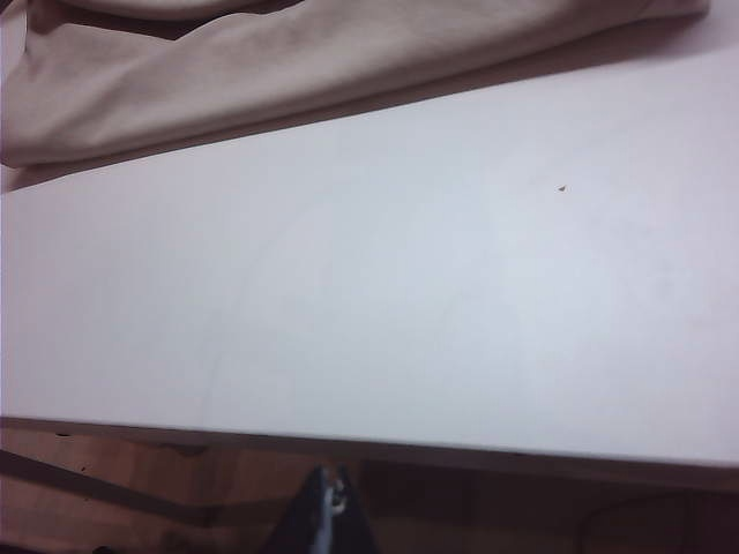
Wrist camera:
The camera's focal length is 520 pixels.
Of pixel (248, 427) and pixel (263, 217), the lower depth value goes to pixel (248, 427).
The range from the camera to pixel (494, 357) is 176 mm.
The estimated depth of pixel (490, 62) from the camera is 249 mm.
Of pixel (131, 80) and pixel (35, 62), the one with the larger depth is pixel (35, 62).
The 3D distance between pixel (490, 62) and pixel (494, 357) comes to 147 mm.
